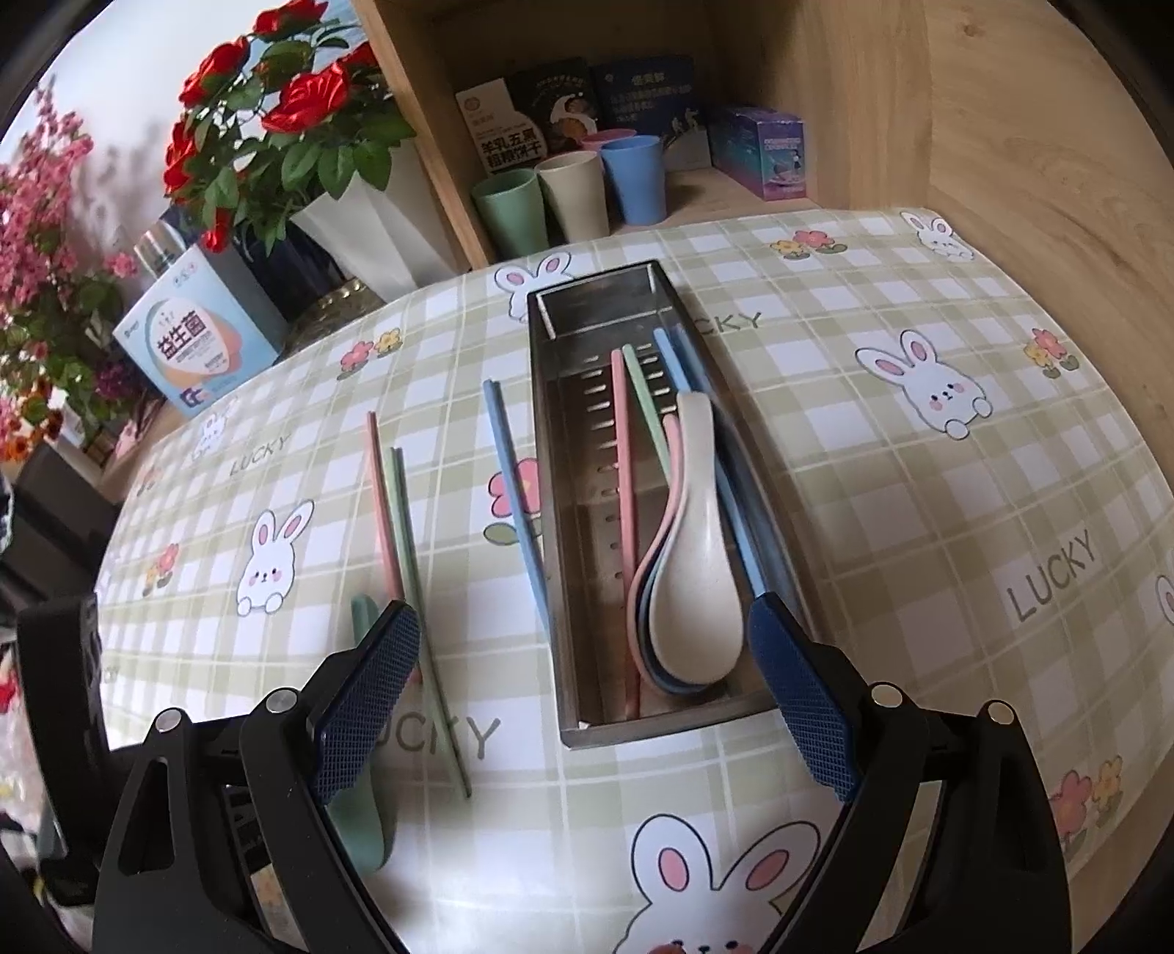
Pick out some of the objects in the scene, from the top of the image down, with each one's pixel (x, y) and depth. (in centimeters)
purple box: [762, 150], 39.6 cm
blue cup: [635, 167], 39.8 cm
beige cup: [571, 183], 39.7 cm
green cup: [510, 205], 38.4 cm
metal cutlery tray: [575, 326], 31.9 cm
blue chopstick: [680, 380], 26.1 cm
green chopstick: [653, 421], 25.3 cm
pink spoon: [671, 423], 22.6 cm
blue chopstick: [505, 456], 26.5 cm
pink chopstick: [626, 497], 22.5 cm
blue chopstick: [778, 573], 16.1 cm
pink chopstick: [394, 586], 23.2 cm
white spoon: [695, 621], 16.1 cm
green chopstick: [436, 701], 19.0 cm

